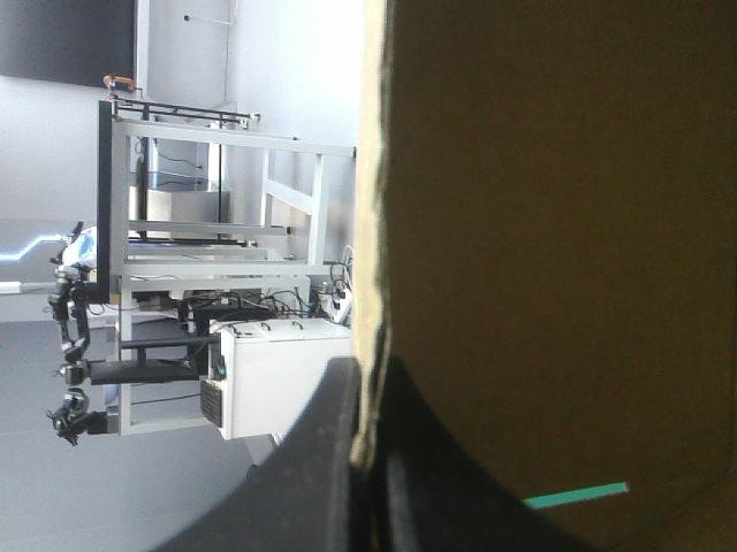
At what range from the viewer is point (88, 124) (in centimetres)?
427.5

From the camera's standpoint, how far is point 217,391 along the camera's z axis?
8.629 feet

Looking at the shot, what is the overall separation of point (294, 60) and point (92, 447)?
2.680 m

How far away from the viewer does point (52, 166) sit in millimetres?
4203

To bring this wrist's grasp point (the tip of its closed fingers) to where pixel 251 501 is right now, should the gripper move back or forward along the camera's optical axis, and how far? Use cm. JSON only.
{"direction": "back", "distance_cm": 5.2}

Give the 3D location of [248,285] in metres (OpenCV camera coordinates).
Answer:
(-0.604, 0.199, 2.969)

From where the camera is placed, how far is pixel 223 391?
99.33 inches

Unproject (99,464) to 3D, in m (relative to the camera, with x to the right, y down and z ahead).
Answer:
(-1.561, 1.282, 3.400)

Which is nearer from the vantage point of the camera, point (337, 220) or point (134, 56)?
point (337, 220)

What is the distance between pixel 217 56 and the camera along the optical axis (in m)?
4.698

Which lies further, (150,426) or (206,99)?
(206,99)

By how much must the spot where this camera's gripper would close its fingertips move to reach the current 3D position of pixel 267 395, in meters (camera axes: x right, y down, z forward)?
(-0.435, 0.635, 2.453)

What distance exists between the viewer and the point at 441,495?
6.9 centimetres

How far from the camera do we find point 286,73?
12.260ft

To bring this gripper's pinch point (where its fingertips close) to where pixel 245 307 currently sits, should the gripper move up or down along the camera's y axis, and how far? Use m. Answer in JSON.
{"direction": "down", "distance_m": 0.300}

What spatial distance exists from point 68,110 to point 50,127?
6.84 inches

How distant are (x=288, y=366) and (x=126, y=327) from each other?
2.526 feet

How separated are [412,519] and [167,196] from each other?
193.11 inches

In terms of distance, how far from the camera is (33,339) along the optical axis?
13.596 ft

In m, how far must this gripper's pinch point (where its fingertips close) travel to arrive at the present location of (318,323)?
2.854

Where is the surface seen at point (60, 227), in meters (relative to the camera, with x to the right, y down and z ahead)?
(-2.256, -0.153, 4.276)

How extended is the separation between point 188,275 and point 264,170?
123.9 cm

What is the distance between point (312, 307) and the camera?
3.229 meters

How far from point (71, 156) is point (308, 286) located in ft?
7.484
